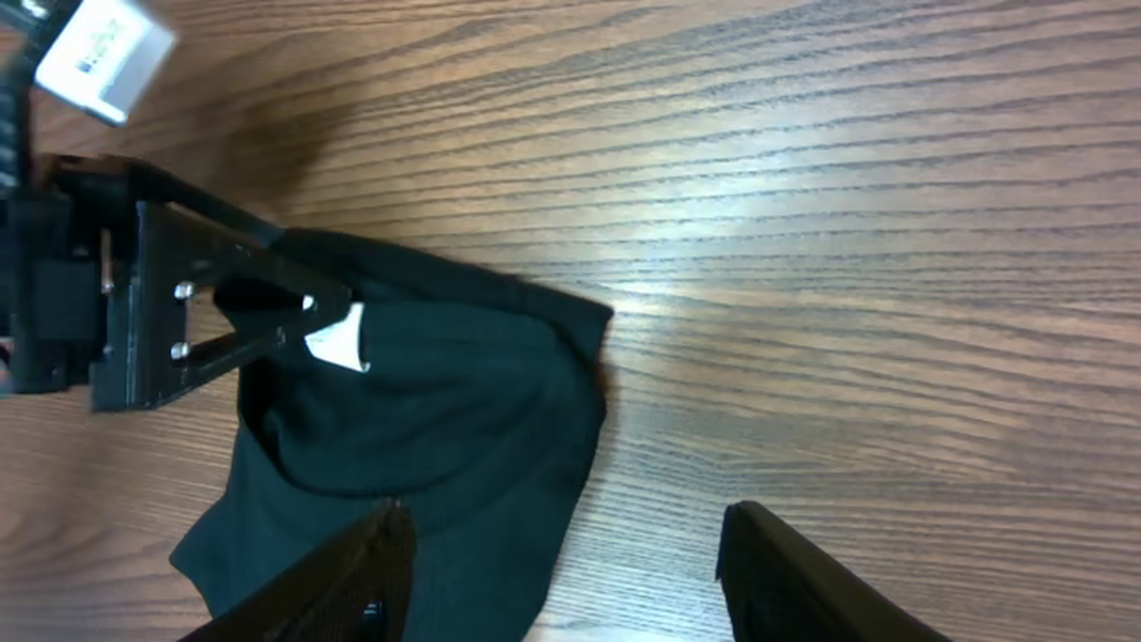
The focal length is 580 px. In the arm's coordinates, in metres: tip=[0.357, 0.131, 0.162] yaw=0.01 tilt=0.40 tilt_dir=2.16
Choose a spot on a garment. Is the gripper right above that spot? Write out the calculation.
Garment: at (482, 530)
Spot straight below the gripper: (652, 362)
Gap right in the image ≈ -0.081 m
Gap up in the image ≈ -0.087 m
Image right, in the arm's axes = (cos(yaw), sin(yaw)) = (cos(0.01), sin(0.01)) = (1.000, 0.010)
Image up, in the arm's axes = (-sin(yaw), cos(yaw)) = (-0.010, 1.000)
Move = gap right × image right + gap up × image up = -0.081 × (1.000, 0.010) + (-0.087) × (-0.010, 1.000) = (-0.080, -0.088) m
Goal = tip + move = (0.357, 0.131) + (-0.080, -0.088) = (0.277, 0.043) m
Distance to move = √((-0.080)² + (-0.088)²) = 0.119 m
Lined up (within 0.02 m)? 0.119 ≥ 0.02, so no
